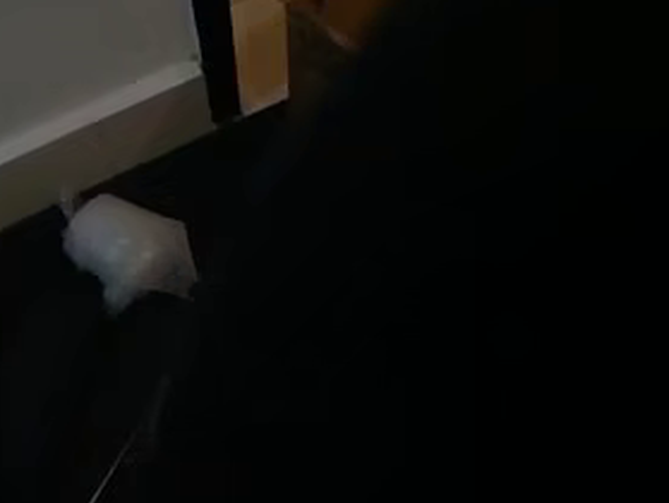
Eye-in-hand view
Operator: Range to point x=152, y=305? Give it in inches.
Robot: ~31.2 inches
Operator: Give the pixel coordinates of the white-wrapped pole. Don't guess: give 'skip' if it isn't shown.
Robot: skip
